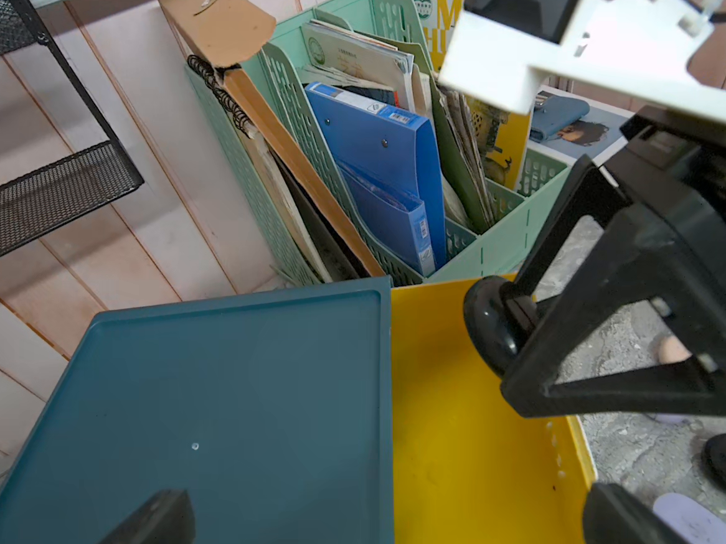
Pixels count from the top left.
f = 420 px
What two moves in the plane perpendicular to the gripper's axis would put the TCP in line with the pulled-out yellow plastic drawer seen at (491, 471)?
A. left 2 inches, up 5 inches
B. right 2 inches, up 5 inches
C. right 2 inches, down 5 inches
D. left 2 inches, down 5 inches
C.
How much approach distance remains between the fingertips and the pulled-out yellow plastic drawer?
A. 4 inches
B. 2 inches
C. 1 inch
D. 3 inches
A.
